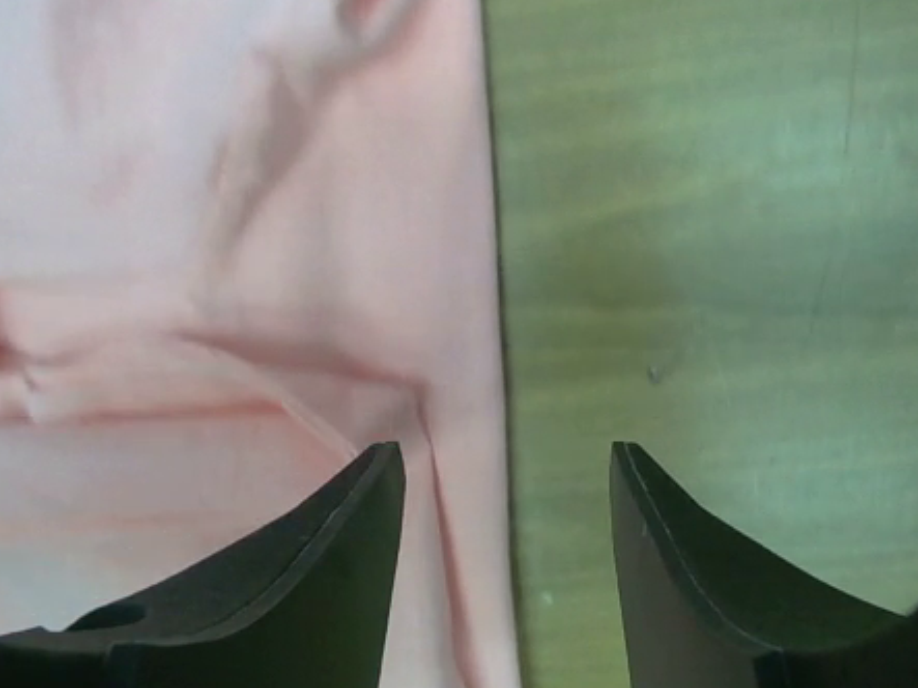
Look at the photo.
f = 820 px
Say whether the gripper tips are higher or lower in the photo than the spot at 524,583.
higher
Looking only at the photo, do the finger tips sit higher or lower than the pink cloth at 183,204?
lower
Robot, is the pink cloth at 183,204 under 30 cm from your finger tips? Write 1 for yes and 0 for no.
1
